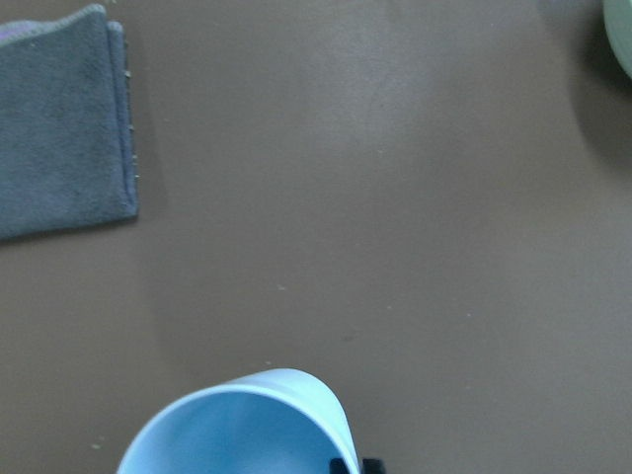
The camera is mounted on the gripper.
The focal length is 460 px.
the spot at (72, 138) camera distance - 0.257 metres
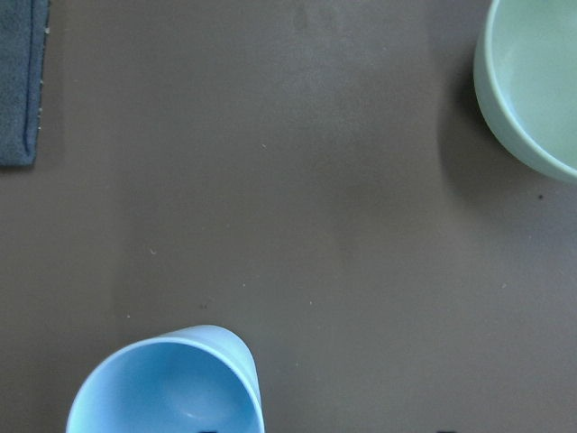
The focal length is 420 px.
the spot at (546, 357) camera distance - 0.245 metres
